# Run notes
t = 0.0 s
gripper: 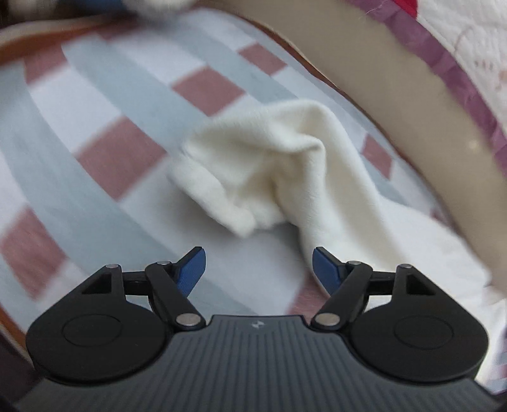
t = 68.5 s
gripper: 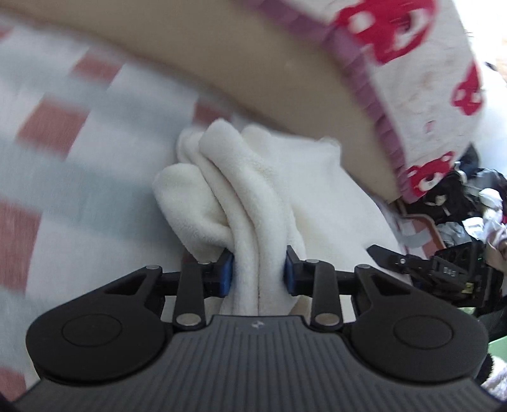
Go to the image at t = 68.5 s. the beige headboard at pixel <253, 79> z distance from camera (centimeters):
37.9
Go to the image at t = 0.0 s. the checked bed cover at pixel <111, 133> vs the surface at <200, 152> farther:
checked bed cover at pixel <111, 133>
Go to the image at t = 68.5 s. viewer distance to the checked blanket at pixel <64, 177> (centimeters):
16.2
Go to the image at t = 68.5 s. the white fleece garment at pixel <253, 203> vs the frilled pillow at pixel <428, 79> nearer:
white fleece garment
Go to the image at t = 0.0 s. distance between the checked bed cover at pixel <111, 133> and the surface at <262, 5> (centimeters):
33.7
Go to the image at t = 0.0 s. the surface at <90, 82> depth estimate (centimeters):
18.6
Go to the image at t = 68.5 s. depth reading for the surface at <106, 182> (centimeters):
19.2
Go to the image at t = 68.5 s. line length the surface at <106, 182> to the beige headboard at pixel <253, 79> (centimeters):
30.5
